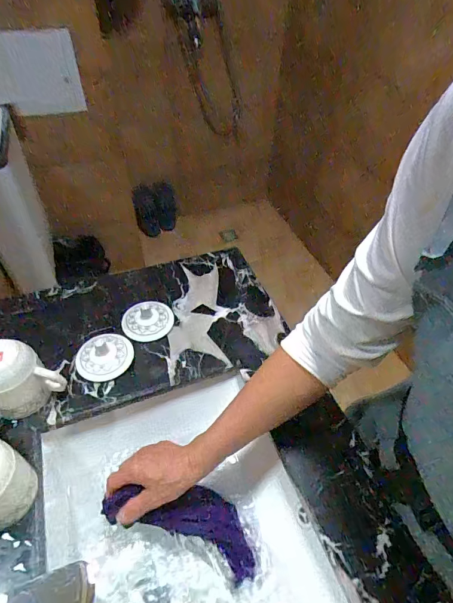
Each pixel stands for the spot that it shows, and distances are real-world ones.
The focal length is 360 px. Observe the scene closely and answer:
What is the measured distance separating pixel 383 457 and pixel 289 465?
11.8 centimetres

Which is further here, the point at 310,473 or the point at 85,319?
the point at 85,319

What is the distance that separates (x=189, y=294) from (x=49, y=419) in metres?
0.297

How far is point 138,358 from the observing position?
1.842 ft

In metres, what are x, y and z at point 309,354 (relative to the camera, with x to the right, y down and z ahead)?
(0.091, 0.058, 0.395)

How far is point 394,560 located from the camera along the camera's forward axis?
15.59 inches

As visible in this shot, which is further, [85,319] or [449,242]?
[85,319]

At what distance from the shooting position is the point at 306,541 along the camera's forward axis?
1.544 feet

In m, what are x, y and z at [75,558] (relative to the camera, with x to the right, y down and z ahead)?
(-0.202, 0.345, 0.486)

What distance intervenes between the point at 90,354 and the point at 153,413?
0.132 metres

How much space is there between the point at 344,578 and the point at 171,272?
0.518 m

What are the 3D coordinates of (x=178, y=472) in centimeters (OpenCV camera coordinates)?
(-5.7, 20.4, 43.3)

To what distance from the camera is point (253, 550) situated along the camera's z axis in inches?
19.37

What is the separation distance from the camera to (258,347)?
59.0 centimetres

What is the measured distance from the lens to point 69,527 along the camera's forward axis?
19.67 inches

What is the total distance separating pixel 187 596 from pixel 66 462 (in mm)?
238

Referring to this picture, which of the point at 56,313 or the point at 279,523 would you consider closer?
the point at 279,523

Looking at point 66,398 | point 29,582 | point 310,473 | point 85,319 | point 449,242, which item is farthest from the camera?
point 85,319

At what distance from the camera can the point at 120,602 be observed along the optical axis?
43.4 centimetres

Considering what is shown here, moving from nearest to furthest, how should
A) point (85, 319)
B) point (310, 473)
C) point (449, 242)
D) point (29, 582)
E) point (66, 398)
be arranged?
point (449, 242) → point (29, 582) → point (310, 473) → point (66, 398) → point (85, 319)

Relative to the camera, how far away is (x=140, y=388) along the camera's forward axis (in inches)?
21.11

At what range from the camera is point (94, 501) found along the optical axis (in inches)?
20.83

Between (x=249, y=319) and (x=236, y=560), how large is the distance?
344mm
